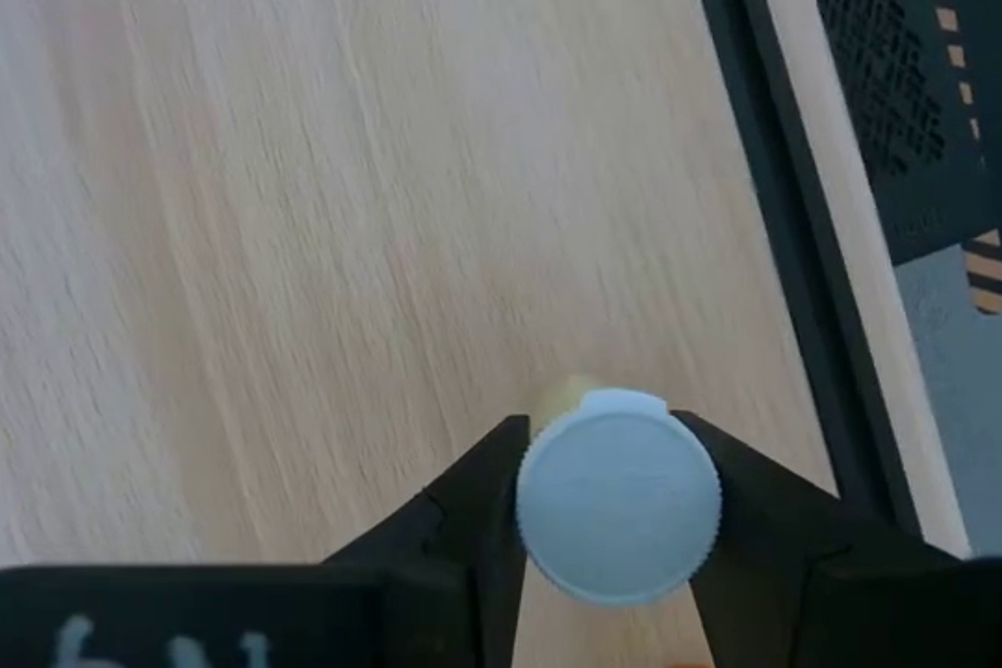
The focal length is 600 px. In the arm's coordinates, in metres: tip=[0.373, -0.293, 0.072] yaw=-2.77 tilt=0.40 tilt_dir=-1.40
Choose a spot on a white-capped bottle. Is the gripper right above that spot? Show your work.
White-capped bottle: pixel (620, 500)
Spot straight below the gripper: (597, 439)
Offset right in the image ≈ -0.002 m
Offset up in the image ≈ -0.003 m
Image right, in the arm's axes = (cos(yaw), sin(yaw)) = (cos(-2.77), sin(-2.77)) = (-0.932, -0.363)
Image up, in the arm's axes = (-sin(yaw), cos(yaw)) = (0.363, -0.932)
Move = offset right × image right + offset up × image up = -0.002 × (-0.932, -0.363) + (-0.003) × (0.363, -0.932) = (0.001, 0.004) m
Target = tip + move = (0.373, -0.293) + (0.001, 0.004) = (0.374, -0.289) m
Distance to move = √(0.001² + 0.004²) = 0.004 m
Lined up (within 0.02 m)? 0.004 < 0.02, so yes
